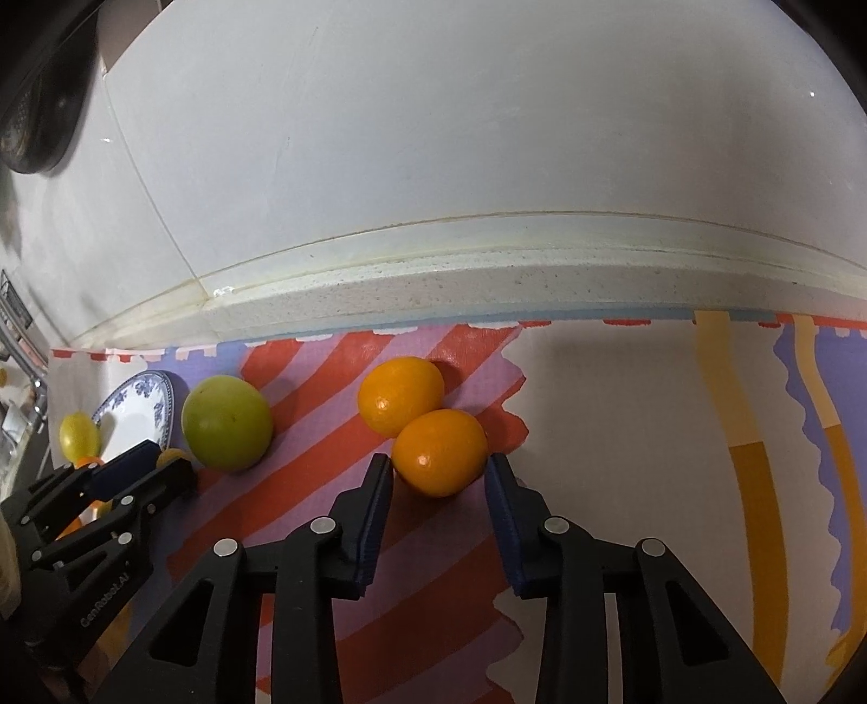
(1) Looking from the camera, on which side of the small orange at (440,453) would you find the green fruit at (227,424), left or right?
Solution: left
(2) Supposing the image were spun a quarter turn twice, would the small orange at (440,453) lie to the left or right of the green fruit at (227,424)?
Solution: left
